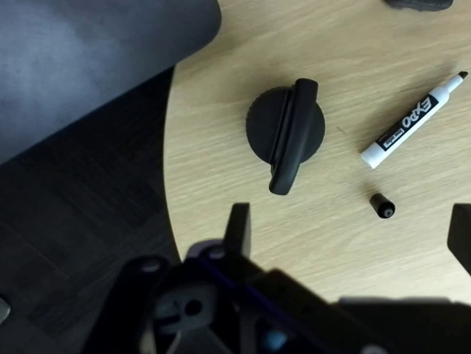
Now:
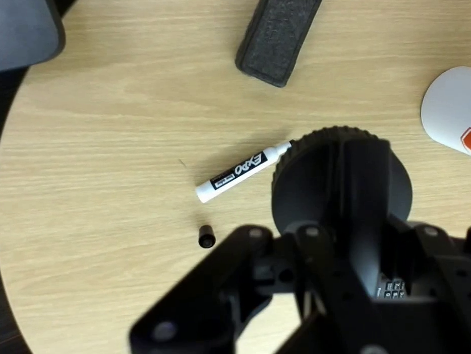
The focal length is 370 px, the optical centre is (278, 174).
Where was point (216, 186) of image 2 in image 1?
[385, 146]
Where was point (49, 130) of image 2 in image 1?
[205, 127]
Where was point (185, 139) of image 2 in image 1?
[340, 102]
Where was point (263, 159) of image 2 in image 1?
[433, 103]
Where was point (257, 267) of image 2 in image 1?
on the gripper
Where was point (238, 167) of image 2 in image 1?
[405, 120]
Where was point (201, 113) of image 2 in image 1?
[352, 69]
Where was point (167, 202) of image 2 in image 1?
[332, 178]
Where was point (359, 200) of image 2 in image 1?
moved
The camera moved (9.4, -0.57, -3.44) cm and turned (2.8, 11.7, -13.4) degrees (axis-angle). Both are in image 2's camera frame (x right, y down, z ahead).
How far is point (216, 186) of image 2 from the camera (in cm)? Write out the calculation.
Same point in image 1: (385, 146)
Lens distortion: small
With the camera's turn undone = (385, 146) rotated by (-2.8, -11.7, 13.4) degrees = (309, 181)
Parallax in x = 309 − 216 = 93 px
Pixels from centre = 309 − 278 = 31 px
Depth = (focal length × move right − pixels from centre × move ahead) / parallax = (370 × 9.4 − 31 × (-3.44)) / 93 = (3478 − (-106.64)) / 93 = 3584.64 / 93 = 38.5 cm
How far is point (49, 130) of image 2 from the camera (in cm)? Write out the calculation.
Same point in image 1: (205, 127)
Lens distortion: small
With the camera's turn undone = (205, 127) rotated by (-2.8, -11.7, 13.4) degrees = (135, 117)
Parallax in x = 135 − 49 = 86 px
Pixels from centre = 135 − 278 = -143 px
Depth = (focal length × move right − pixels from centre × move ahead) / parallax = (370 × 9.4 − (-143) × (-3.44)) / 86 = (3478 − 491.92) / 86 = 2986.08 / 86 = 34.7 cm
